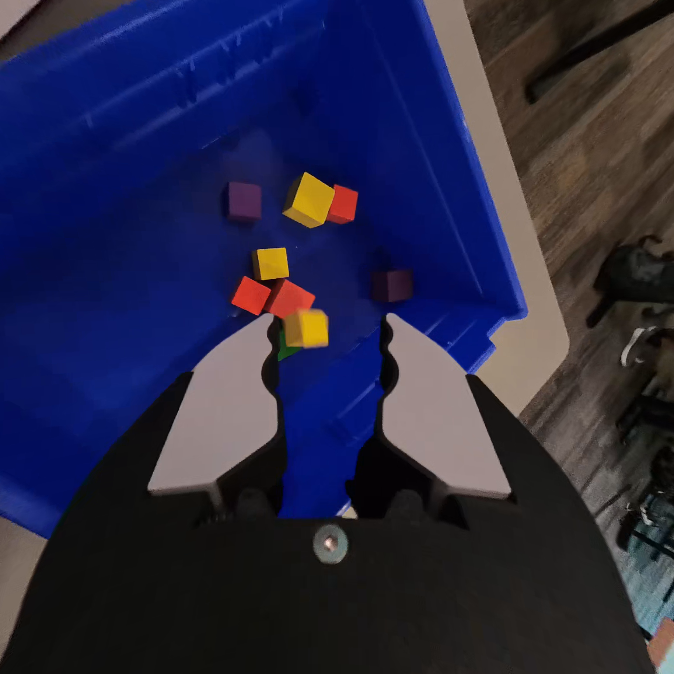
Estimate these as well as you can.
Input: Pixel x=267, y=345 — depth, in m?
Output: Roughly 0.103 m from the viewpoint.
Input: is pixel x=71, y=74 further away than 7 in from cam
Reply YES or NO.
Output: NO
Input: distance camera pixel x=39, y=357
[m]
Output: Around 0.172 m.
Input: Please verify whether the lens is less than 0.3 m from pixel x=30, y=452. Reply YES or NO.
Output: YES
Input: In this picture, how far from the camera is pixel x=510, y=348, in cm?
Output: It's about 36.8 cm away.
